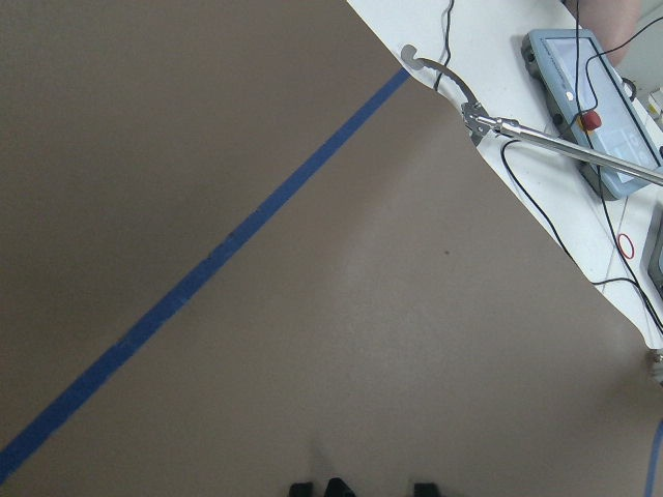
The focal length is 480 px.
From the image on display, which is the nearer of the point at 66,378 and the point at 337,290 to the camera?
the point at 66,378

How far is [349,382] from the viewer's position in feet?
0.97

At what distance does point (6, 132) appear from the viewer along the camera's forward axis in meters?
0.23

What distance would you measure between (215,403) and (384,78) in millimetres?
285

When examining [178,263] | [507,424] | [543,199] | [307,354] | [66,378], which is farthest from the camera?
[543,199]

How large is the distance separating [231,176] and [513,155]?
1.613ft

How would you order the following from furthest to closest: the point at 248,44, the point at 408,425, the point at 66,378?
the point at 248,44, the point at 408,425, the point at 66,378

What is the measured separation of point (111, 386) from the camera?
22.6cm

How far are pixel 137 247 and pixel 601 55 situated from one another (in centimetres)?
90.1

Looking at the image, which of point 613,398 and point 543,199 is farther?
point 543,199

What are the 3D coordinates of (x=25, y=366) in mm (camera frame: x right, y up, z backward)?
(-135, -50, -211)

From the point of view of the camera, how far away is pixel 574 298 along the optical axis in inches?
17.73

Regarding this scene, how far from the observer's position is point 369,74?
0.39 m

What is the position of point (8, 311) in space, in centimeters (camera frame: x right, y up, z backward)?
(-14.4, -2.7, -21.4)

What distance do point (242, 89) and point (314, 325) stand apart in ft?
0.53

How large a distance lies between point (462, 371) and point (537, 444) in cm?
8.8

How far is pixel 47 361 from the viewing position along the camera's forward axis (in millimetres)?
216

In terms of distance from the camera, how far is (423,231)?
36.8 cm

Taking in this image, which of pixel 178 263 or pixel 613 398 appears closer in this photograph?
pixel 178 263

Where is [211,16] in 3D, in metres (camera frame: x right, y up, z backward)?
(-0.080, 0.157, -0.322)

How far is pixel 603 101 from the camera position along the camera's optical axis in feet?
2.61

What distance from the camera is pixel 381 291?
32.9cm

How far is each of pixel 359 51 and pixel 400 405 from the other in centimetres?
27.4
